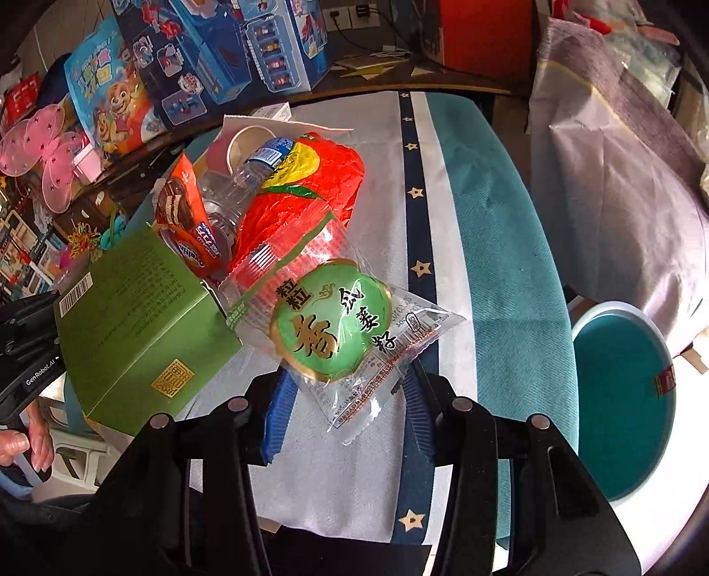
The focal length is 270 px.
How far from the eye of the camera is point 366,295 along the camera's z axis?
0.358 feet

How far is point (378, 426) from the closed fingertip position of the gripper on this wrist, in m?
0.058

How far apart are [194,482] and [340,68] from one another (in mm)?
764

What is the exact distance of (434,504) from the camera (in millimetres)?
118

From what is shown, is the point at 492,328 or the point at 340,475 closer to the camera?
the point at 340,475

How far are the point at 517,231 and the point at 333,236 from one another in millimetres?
177

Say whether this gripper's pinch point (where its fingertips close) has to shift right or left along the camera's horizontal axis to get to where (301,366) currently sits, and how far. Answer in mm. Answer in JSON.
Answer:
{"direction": "left", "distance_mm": 20}

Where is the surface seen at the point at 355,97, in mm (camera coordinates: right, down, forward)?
(7, -336, 400)

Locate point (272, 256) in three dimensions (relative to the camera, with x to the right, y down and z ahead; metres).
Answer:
(-0.037, -0.014, 0.126)

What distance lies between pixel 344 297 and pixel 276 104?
1.494ft

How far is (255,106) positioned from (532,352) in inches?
23.56

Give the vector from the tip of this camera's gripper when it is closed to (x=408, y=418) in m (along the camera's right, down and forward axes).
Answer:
(0.034, 0.046, 0.022)

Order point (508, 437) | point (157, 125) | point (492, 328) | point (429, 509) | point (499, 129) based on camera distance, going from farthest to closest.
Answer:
point (157, 125) → point (499, 129) → point (492, 328) → point (429, 509) → point (508, 437)

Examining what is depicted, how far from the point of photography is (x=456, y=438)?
0.065 metres

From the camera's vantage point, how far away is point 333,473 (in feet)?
0.459

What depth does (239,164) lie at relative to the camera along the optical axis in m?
0.264

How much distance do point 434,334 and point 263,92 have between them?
565 millimetres

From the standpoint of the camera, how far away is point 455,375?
0.524 ft

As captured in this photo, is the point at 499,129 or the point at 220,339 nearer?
the point at 220,339

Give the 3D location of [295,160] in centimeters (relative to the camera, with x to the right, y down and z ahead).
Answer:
(-5.0, -11.3, 22.4)

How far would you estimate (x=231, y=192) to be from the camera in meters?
0.218

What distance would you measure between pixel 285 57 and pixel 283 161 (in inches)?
13.43

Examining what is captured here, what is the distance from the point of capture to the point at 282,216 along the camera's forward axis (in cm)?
19.4

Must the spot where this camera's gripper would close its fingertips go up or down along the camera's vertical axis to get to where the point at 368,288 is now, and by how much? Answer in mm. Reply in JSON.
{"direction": "up", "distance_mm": 36}

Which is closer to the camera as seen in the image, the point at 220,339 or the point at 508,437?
the point at 508,437

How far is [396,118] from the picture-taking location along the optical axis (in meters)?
0.342

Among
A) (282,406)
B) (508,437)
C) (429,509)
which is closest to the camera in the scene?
(508,437)
